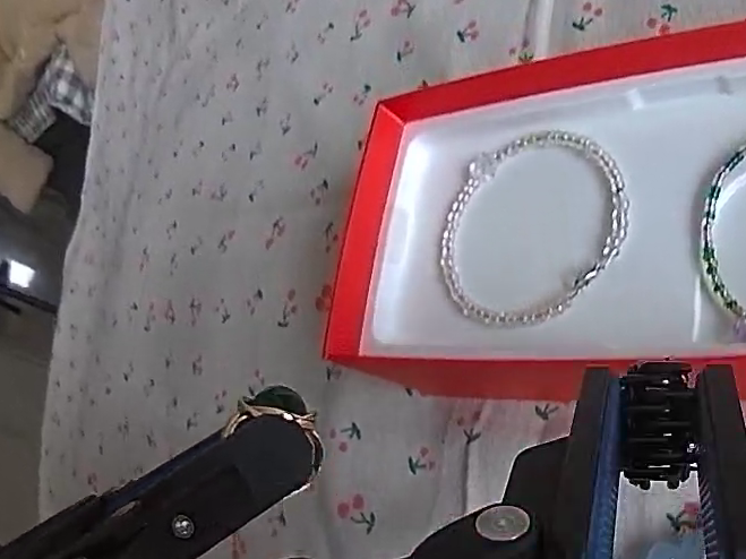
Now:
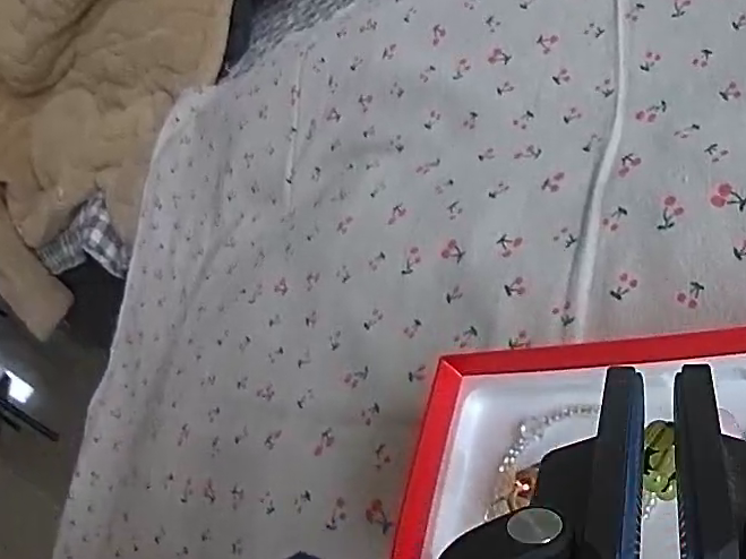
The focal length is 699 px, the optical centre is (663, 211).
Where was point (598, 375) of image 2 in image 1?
[553, 101]
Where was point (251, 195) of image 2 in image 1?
[204, 1]
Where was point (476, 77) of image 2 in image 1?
out of view
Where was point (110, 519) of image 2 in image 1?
[86, 369]
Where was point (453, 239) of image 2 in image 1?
out of view
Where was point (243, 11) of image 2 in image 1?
out of view
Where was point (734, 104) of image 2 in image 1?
out of view
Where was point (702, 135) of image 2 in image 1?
out of view
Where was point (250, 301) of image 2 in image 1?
[204, 105]
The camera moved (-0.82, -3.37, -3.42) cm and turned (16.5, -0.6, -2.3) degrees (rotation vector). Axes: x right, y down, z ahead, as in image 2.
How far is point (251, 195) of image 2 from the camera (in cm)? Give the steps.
Same point in image 1: (204, 1)
Lens distortion: too large to triangulate
Estimated depth ≈ 53.8 cm
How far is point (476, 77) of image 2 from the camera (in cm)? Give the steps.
Same point in image 1: out of view, so can't triangulate
Estimated depth ≈ 45.7 cm
